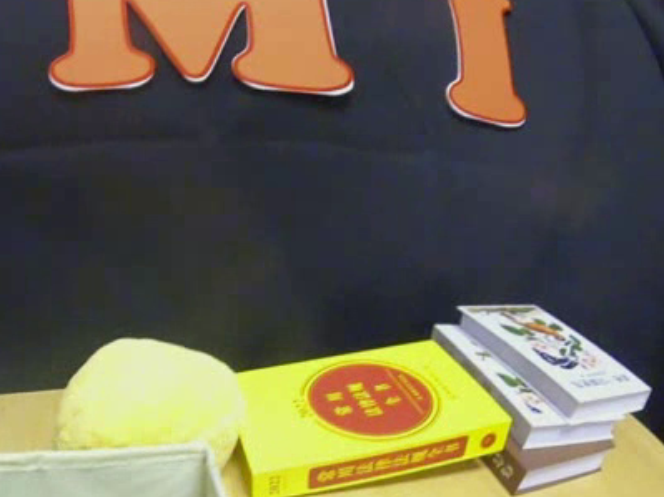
Q1. Compare the depth of the yellow book at pixel (368, 421) and the yellow round cushion at pixel (150, 396). Which is farther? Answer in a sentence.
A1. Of the yellow book at pixel (368, 421) and the yellow round cushion at pixel (150, 396), the camera is farther from the yellow book.

Q2. Please identify which of the cream fabric storage box at pixel (52, 487) and the point at (290, 424) is nearest the camera. Answer in a sentence.
A2. For the cream fabric storage box at pixel (52, 487) versus the point at (290, 424), closer to the camera is the cream fabric storage box at pixel (52, 487).

Q3. the depth at the point at (498, 177)? Answer in a sentence.
A3. The point at (498, 177) has a depth from the camera of 82.1 centimeters.

Q4. Please give distance of the point at (95, 434) from the yellow book at pixel (368, 421). Answer in a sentence.
A4. The distance of the point at (95, 434) from the yellow book at pixel (368, 421) is about 25.0 centimeters.

Q5. Pick the nearer of the point at (22, 162) and the point at (95, 434). Answer in a sentence.
A5. Between the point at (22, 162) and the point at (95, 434), the one more in the foreground is the point at (95, 434).

Q6. Quick one: depth of the point at (12, 211)? Answer in a sentence.
A6. From where the picture was taken, the point at (12, 211) is about 57.2 centimeters away.

